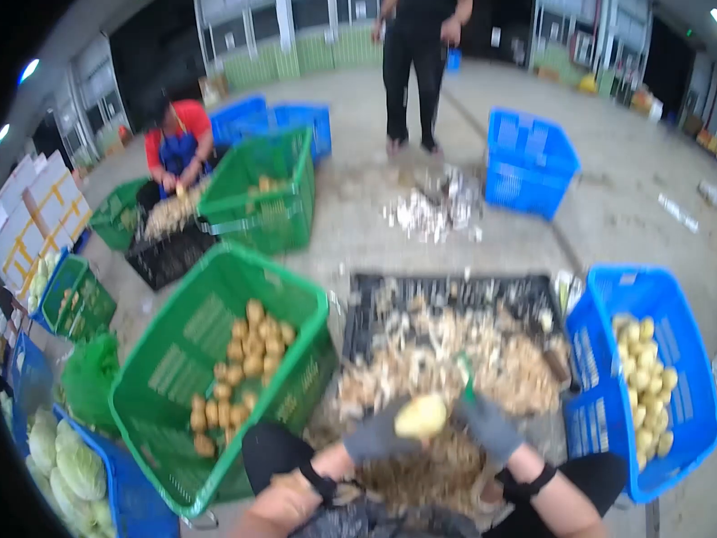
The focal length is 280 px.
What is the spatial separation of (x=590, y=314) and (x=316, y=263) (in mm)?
1023

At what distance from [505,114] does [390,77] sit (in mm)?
721

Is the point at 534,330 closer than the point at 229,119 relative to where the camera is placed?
Yes

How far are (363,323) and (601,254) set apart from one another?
1.199 meters

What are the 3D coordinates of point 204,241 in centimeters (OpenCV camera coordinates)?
(-82.2, -14.4, 130.3)

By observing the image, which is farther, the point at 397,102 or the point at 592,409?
the point at 397,102

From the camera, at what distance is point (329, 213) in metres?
1.393

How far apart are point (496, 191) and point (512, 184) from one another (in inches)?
3.55

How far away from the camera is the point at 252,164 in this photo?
149.1 centimetres

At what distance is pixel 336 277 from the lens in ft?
3.644

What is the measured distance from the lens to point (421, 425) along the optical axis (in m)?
0.316

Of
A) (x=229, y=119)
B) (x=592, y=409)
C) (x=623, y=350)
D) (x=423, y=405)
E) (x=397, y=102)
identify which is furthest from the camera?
(x=229, y=119)

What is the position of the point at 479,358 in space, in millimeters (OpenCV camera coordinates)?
(264, 202, 553)

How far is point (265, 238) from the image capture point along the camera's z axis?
1138mm

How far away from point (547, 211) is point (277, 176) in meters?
1.475

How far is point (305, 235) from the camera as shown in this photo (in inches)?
46.04

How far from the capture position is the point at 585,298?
0.565m

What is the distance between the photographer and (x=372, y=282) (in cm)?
73.3

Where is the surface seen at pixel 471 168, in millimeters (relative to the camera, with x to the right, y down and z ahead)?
(647, -593, 1454)

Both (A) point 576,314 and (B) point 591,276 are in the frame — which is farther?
(A) point 576,314

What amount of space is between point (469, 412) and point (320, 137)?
1747 mm

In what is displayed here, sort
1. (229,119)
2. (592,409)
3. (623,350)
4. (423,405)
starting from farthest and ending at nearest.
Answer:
(229,119) → (623,350) → (592,409) → (423,405)

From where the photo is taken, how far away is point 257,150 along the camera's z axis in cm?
149.5
